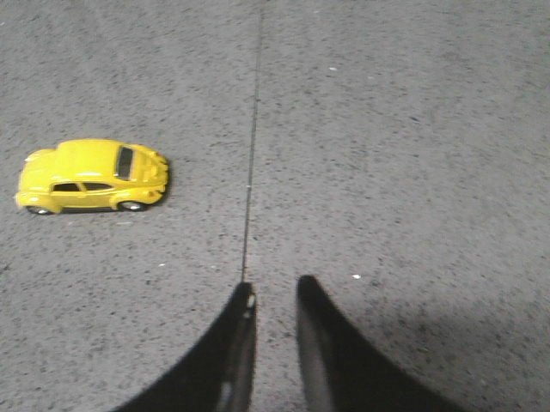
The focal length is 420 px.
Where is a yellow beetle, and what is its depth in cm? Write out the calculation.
Position in the image: (88, 173)
Edges: (20, 178), (168, 172)
Span in pixels = √((168 - 20)² + (178 - 172)²) = 148 px
Physical span ≈ 10.1 cm
Distance from the camera = focal length · physical span / span in pixels = 420 · 10.1 / 148 = 28.7 cm
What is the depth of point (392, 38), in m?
0.36
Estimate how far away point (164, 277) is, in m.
0.28
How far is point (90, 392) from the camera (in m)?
0.25
